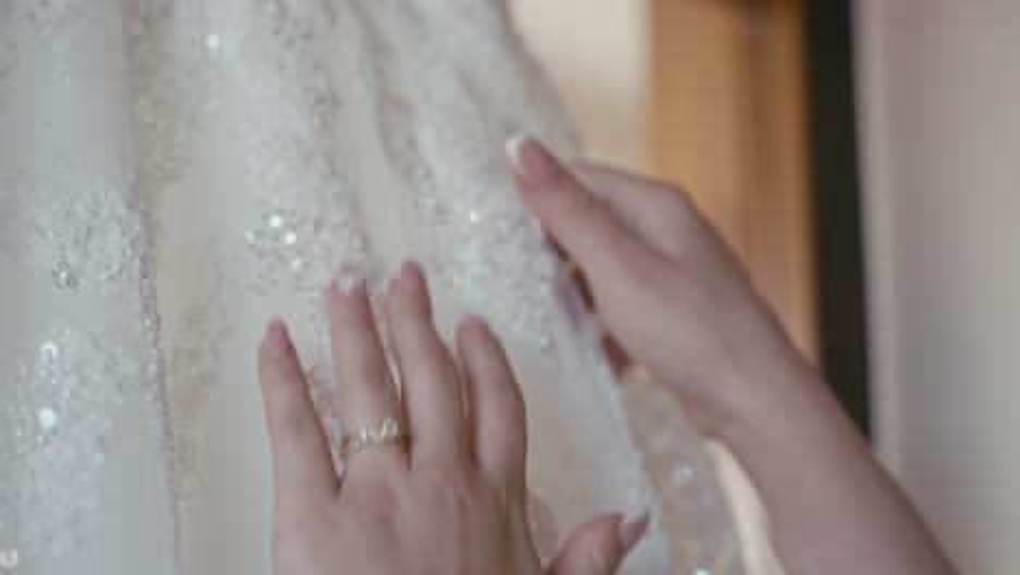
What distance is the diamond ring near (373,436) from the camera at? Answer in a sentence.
The photo places the diamond ring near (373,436) at a depth of 0.622 meters.
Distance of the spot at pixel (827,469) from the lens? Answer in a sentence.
The photo places the spot at pixel (827,469) at a depth of 0.762 meters.
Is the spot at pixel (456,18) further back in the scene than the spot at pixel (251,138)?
Yes.
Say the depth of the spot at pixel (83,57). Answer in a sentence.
In camera coordinates, the spot at pixel (83,57) has a depth of 0.612 meters.
